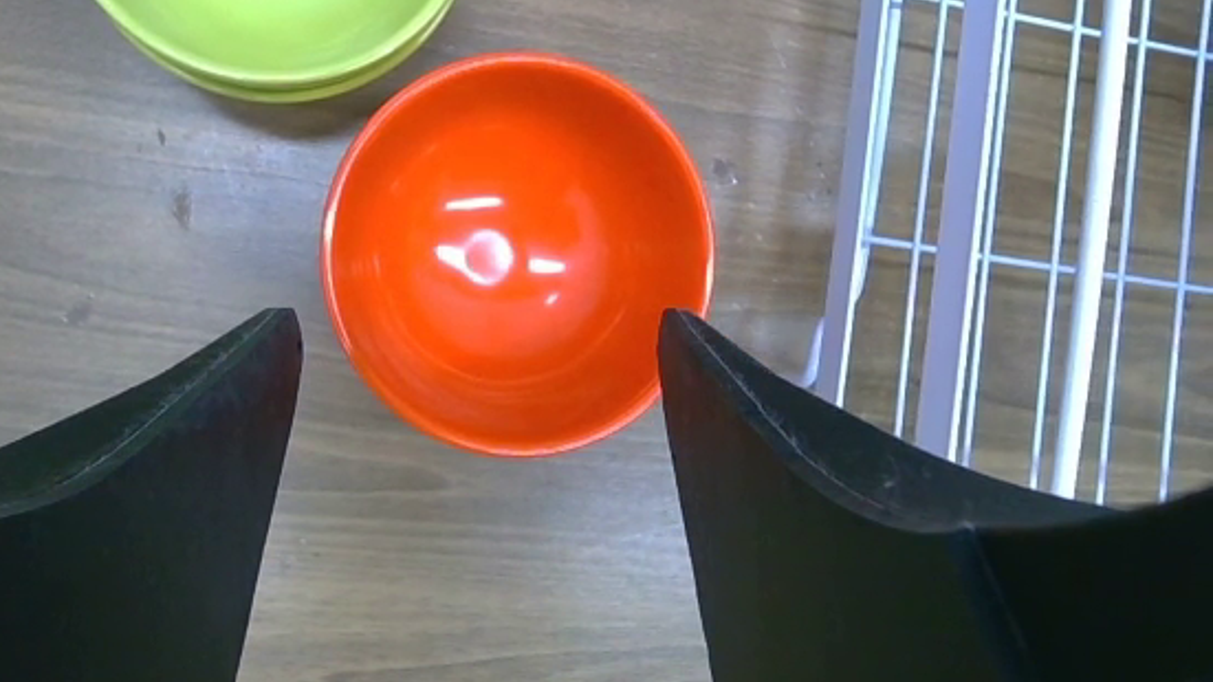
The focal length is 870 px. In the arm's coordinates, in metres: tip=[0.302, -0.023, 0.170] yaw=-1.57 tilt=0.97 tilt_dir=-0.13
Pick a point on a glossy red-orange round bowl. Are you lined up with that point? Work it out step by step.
Glossy red-orange round bowl: pixel (516, 227)
Going straight down, the gripper lands at: (425, 313)
Gap right in the image ≈ 0.028 m
Gap up in the image ≈ 0.026 m
Image right, in the arm's axes = (cos(yaw), sin(yaw)) = (cos(-1.57), sin(-1.57)) = (0.001, -1.000)
Image up, in the arm's axes = (-sin(yaw), cos(yaw)) = (1.000, 0.001)
Move = gap right × image right + gap up × image up = 0.028 × (0.001, -1.000) + 0.026 × (1.000, 0.001) = (0.026, -0.028) m
Goal = tip + move = (0.302, -0.023) + (0.026, -0.028) = (0.328, -0.051) m
Length of the move = √(0.026² + (-0.028)²) = 0.038 m
Lined up (within 0.02 m)? 0.038 ≥ 0.02, so no
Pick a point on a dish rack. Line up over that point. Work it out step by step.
Dish rack: pixel (1020, 216)
Going straight down, the gripper lands at: (425, 313)
Gap right in the image ≈ 0.240 m
Gap up in the image ≈ 0.034 m
Image right, in the arm's axes = (cos(yaw), sin(yaw)) = (cos(-1.57), sin(-1.57)) = (0.001, -1.000)
Image up, in the arm's axes = (-sin(yaw), cos(yaw)) = (1.000, 0.001)
Move = gap right × image right + gap up × image up = 0.240 × (0.001, -1.000) + 0.034 × (1.000, 0.001) = (0.034, -0.240) m
Goal = tip + move = (0.302, -0.023) + (0.034, -0.240) = (0.336, -0.263) m
Length of the move = √(0.034² + (-0.240)²) = 0.242 m
Lined up already (within 0.02 m)? 0.242 ≥ 0.02, so no
